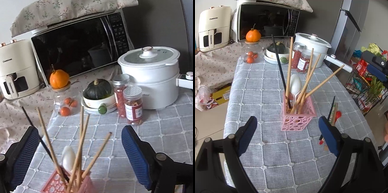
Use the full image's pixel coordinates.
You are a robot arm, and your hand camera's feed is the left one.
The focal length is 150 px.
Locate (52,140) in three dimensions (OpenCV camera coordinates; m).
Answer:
(-0.153, 0.158, 0.482)

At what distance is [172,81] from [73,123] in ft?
1.27

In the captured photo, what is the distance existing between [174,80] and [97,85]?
0.29 metres

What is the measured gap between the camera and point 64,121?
1.871 feet

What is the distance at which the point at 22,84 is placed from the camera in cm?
66.0

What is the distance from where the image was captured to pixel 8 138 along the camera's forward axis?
0.69 metres

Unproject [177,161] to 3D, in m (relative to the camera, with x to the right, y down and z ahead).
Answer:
(0.206, 0.161, 0.298)

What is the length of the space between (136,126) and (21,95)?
56.7cm

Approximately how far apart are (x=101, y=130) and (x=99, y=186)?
8.11 inches

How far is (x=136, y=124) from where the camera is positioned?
1.513ft

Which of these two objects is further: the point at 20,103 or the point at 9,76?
the point at 20,103

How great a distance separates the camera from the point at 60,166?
0.26 meters

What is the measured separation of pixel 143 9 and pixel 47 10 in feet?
1.71

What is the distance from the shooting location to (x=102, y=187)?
29.8 centimetres

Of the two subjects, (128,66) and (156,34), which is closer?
(128,66)

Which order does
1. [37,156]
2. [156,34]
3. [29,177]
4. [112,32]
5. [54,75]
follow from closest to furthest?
[29,177], [37,156], [54,75], [112,32], [156,34]

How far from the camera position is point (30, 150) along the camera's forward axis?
95mm

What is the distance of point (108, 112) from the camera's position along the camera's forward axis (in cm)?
55.4

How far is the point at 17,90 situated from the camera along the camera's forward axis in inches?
25.86

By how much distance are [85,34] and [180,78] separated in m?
0.44

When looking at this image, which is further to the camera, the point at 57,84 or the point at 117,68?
the point at 117,68

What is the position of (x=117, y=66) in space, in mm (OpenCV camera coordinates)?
(109, -152, 747)

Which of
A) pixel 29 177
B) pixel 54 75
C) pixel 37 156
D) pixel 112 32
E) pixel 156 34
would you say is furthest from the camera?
pixel 156 34
